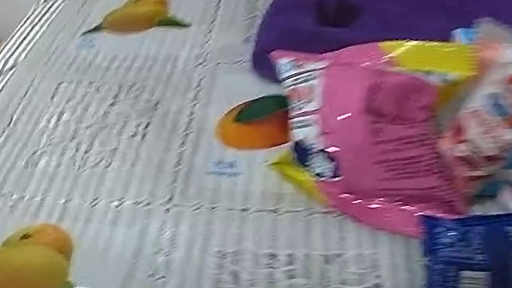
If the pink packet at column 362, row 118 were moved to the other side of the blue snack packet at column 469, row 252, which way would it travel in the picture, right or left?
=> right
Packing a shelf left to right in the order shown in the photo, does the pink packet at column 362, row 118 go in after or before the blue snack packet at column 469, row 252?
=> before
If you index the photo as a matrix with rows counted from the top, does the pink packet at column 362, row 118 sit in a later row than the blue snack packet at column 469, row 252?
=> no
